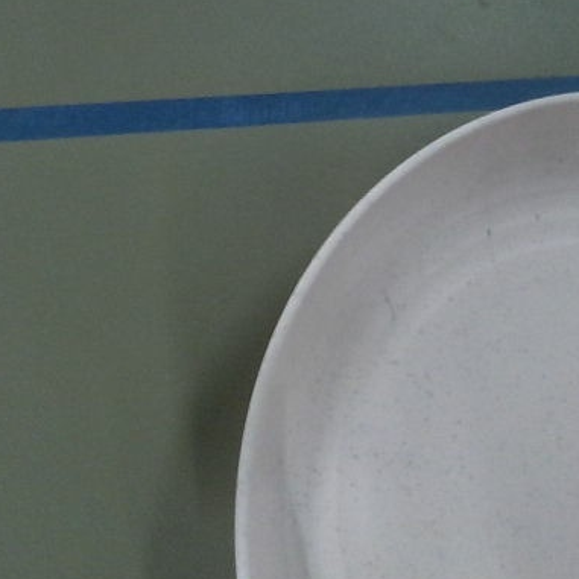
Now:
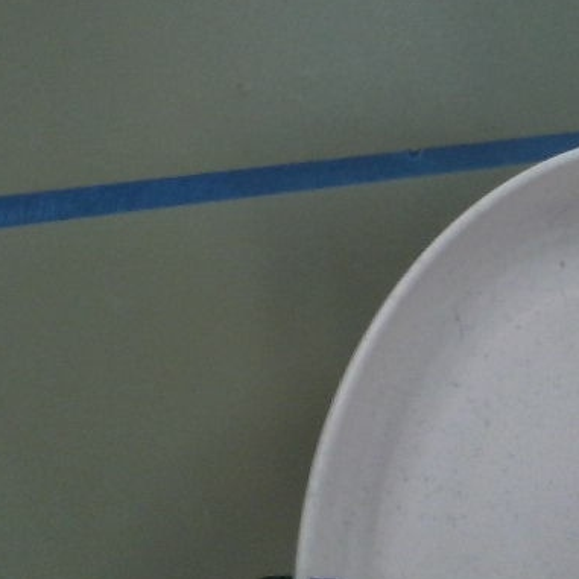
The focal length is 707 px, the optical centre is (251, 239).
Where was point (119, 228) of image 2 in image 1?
[361, 133]
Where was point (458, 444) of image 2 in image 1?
out of view
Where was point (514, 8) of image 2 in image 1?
out of view
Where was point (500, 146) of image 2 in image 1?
out of view
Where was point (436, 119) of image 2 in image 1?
out of view
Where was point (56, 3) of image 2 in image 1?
out of view
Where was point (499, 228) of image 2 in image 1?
out of view
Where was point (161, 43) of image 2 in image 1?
out of view
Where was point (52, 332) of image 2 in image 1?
[295, 233]
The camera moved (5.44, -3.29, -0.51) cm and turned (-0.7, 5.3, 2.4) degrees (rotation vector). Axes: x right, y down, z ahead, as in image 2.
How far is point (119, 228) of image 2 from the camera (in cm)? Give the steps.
Same point in image 1: (361, 133)
Lens distortion: small
With the camera's turn undone = (361, 133) rotated by (0.7, -5.3, -2.4) degrees = (290, 122)
Shift in x = 290 - 119 = 171 px
Pixels from centre = 290 - 251 = 39 px
Depth = (focal length × move right - pixels from centre × move ahead) / shift = (707 × 5.44 - 39 × (-0.51)) / 171 = (3846.08 - (-19.89)) / 171 = 3865.97 / 171 = 22.6 cm
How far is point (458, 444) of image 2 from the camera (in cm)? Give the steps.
Same point in image 1: out of view, so can't triangulate
Depth ≈ 19.6 cm
